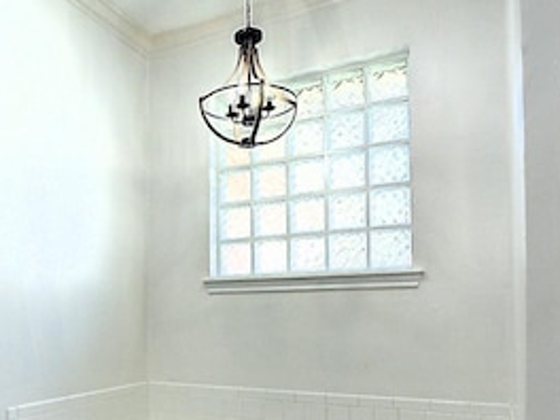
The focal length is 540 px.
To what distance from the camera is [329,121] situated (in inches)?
114

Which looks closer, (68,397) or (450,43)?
(68,397)

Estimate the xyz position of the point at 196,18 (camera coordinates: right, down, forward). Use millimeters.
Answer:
(-478, -989, 3058)

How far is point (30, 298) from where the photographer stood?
7.20 feet

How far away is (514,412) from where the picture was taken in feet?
7.27

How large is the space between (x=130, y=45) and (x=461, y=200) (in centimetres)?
191

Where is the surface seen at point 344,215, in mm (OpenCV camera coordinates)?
(287, 49, 2802)

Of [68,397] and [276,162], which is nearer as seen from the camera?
[68,397]

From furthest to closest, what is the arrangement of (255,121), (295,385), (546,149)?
1. (295,385)
2. (255,121)
3. (546,149)

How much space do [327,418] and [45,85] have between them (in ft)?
6.66

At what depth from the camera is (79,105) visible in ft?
8.76

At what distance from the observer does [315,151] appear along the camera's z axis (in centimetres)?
293

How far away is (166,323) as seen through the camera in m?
2.93

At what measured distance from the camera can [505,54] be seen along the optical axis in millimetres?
2416

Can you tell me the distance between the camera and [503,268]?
8.00 feet

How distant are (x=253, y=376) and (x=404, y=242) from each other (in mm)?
972

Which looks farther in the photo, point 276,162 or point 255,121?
point 276,162

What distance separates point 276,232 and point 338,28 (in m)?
1.01

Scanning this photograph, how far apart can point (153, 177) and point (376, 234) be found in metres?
1.28

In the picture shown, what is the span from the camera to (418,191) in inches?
104

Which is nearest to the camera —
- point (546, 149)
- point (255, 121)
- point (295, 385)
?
point (546, 149)

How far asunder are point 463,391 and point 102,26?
248cm

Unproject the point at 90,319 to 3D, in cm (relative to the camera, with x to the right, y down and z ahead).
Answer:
(-95, 54, 254)
